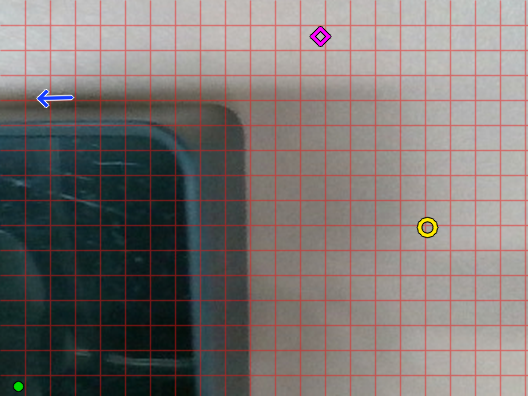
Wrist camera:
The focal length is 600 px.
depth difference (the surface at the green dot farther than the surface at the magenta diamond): 5.0cm.
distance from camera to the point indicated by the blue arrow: 24.8cm.
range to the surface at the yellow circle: 24.1cm.
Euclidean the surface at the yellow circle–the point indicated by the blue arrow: 16.7cm.
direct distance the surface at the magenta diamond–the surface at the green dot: 21.2cm.
